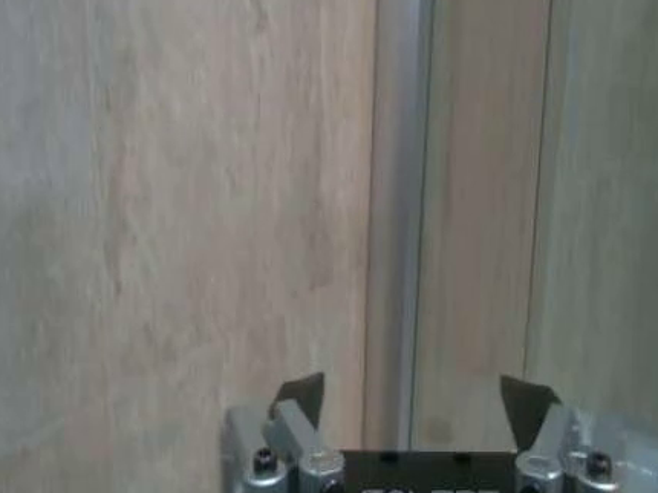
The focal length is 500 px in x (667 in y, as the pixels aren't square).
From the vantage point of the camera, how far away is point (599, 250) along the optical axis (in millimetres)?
581

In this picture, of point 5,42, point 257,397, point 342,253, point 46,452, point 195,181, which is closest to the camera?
point 5,42

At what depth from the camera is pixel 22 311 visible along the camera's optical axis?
0.27 m

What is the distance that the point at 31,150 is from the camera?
0.838 ft

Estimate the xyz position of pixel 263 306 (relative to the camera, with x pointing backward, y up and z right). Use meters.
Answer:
(-0.394, -0.034, -0.048)

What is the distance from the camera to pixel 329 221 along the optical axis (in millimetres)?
438

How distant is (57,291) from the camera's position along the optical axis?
276 millimetres

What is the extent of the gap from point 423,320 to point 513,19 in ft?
0.78

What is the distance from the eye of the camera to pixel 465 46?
45.2cm

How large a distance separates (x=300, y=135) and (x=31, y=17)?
0.19 meters

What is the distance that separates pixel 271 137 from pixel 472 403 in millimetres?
284

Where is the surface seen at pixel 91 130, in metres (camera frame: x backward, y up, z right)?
(-0.275, 0.045, -0.122)

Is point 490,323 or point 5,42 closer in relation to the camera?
point 5,42

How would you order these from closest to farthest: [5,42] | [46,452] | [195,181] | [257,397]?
[5,42] → [46,452] → [195,181] → [257,397]

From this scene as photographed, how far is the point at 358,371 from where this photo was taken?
0.50 meters

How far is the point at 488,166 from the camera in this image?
486 millimetres

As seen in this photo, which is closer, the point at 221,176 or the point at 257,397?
the point at 221,176

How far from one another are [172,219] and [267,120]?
3.50 inches

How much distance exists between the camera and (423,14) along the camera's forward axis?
0.43 metres

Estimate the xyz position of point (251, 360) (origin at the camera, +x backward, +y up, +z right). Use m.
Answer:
(-0.393, -0.065, -0.057)

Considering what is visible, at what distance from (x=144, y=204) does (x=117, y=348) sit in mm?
64

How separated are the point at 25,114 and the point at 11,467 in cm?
13.3
